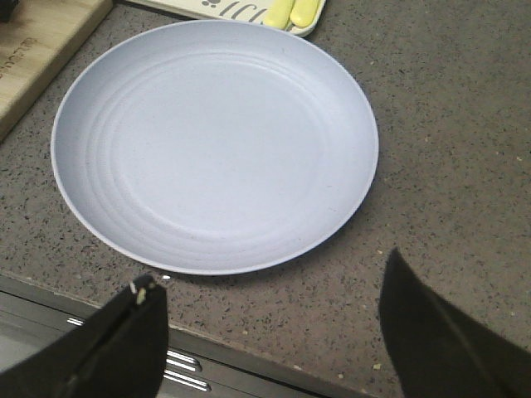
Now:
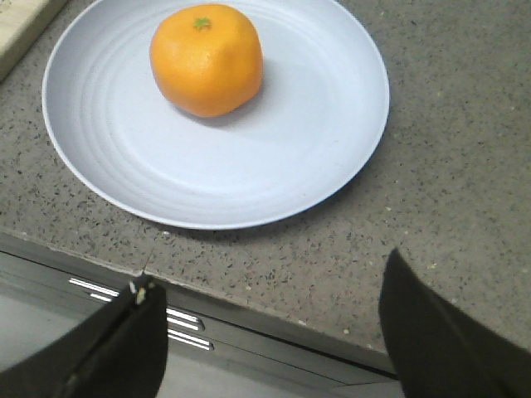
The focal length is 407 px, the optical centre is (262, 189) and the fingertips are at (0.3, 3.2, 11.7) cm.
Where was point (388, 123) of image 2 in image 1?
[378, 167]
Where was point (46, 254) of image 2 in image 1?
[49, 297]
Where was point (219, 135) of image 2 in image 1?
[217, 180]
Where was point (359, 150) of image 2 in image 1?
[352, 195]
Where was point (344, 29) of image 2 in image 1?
[336, 79]
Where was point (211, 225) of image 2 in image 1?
[209, 270]
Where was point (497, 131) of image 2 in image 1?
[482, 175]
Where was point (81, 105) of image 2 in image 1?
[87, 152]
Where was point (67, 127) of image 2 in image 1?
[73, 173]
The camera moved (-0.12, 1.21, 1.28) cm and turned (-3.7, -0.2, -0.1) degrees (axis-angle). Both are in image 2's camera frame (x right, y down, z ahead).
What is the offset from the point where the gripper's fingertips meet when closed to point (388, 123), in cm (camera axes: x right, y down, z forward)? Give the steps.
Match in image 1: (378, 167)
Lens distortion: small
Corrected for the turn = (378, 167) rotated by (3.7, 0.2, 0.1) degrees = (380, 141)
Shift in y = 141 - 123 = 18 px
Pixels from centre = 141 - 189 = -48 px
Depth = (focal length × move down - pixels from centre × move ahead) / shift = (407 × 1.21 - (-48) × 1.28) / 18 = (492.47 - (-61.44)) / 18 = 553.91 / 18 = 30.8 cm
Right of the camera = (x - centre x) × depth / focal length = (388 - 262) × 30.8 / 407 = 9.5 cm
Down from the camera = (y - centre y) × depth / focal length = (123 - 189) × 30.8 / 407 = -5.0 cm
From the fingertips = (right, down, depth) - fingertips = (9.5, -5.0, 30.8) - (0.3, 3.2, 11.7) = (9.2, -8.2, 19.1) cm
Would the fingertips close on that exact spot? no
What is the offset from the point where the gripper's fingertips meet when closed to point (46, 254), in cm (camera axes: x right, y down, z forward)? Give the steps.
Match in image 1: (49, 297)
Lens distortion: small
Corrected for the turn = (49, 297) rotated by (3.7, 0.2, 0.1) degrees = (54, 269)
Shift in y = 269 - 254 = 15 px
Pixels from centre = 269 - 189 = 80 px
Depth = (focal length × move down - pixels from centre × move ahead) / shift = (407 × 1.21 - 80 × 1.28) / 15 = (492.47 - 102.4) / 15 = 390.07 / 15 = 26.0 cm
Right of the camera = (x - centre x) × depth / focal length = (46 - 262) × 26.0 / 407 = -13.8 cm
Down from the camera = (y - centre y) × depth / focal length = (254 - 189) × 26.0 / 407 = 4.2 cm
From the fingertips = (right, down, depth) - fingertips = (-13.8, 4.2, 26.0) - (0.3, 3.2, 11.7) = (-14.1, 1.0, 14.3) cm
Would the fingertips close on that exact spot? no
